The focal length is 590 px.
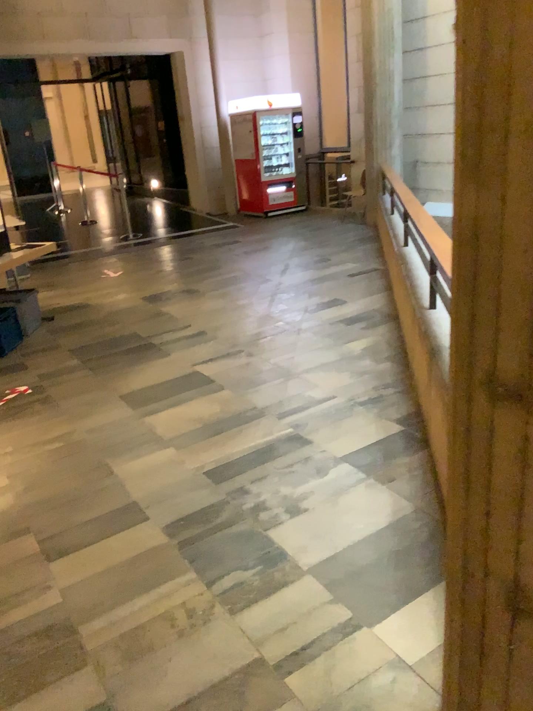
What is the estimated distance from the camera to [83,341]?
495 centimetres

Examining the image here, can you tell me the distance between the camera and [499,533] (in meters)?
1.09

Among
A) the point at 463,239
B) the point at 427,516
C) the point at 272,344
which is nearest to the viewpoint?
the point at 463,239

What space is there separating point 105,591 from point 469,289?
1812 mm

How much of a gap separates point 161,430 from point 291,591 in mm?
1492

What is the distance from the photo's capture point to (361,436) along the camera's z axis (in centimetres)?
310

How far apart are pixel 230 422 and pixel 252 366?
31.5 inches

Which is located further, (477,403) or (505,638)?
(505,638)

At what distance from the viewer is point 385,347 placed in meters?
4.24

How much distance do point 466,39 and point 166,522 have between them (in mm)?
2187

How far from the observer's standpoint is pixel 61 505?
2.74 meters

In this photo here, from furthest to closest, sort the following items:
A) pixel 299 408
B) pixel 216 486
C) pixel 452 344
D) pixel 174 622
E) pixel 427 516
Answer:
pixel 299 408 > pixel 216 486 > pixel 427 516 > pixel 174 622 > pixel 452 344

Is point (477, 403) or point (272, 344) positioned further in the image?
point (272, 344)

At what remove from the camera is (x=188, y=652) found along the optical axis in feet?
6.23

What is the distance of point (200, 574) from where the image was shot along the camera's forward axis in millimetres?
2234

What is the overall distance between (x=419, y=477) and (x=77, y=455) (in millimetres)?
1780

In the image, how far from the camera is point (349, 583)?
2.11 meters

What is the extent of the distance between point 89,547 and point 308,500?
949 millimetres

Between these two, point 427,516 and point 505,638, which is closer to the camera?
point 505,638

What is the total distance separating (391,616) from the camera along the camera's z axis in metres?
1.96

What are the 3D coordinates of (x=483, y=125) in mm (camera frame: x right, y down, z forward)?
(336, -343, 909)

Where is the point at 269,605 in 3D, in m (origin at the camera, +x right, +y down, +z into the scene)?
(0.01, 0.90, 2.06)

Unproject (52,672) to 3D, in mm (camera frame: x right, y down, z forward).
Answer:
(-678, 1035, 1883)
